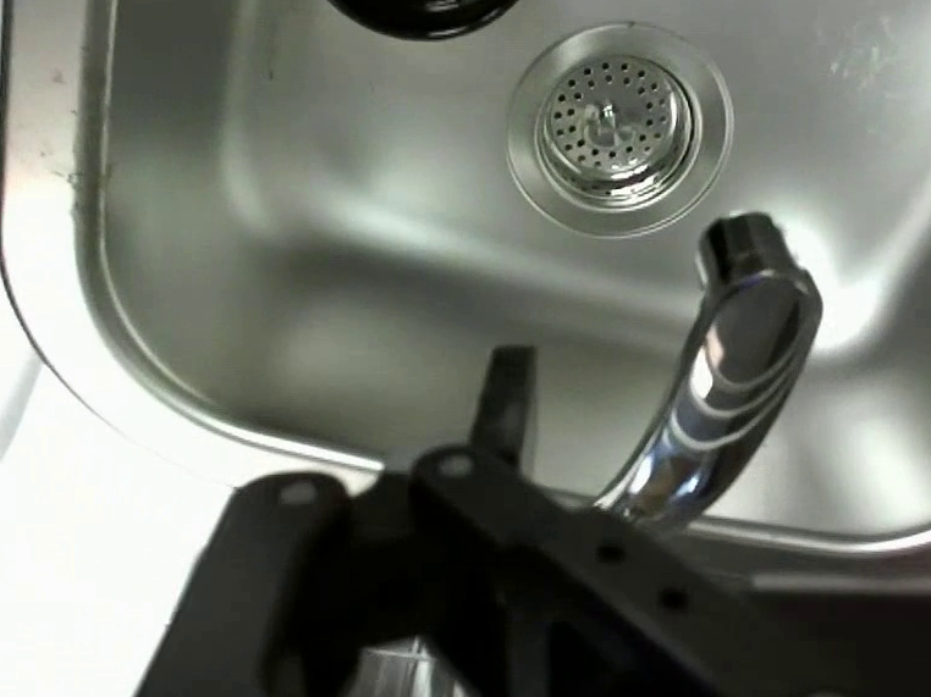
### Any idea how wide the drain seen at (617, 126) is?
Best guess: 11.9 cm.

### Estimate the camera's range to the drain seen at (617, 126).
Roughly 48.4 cm from the viewpoint.

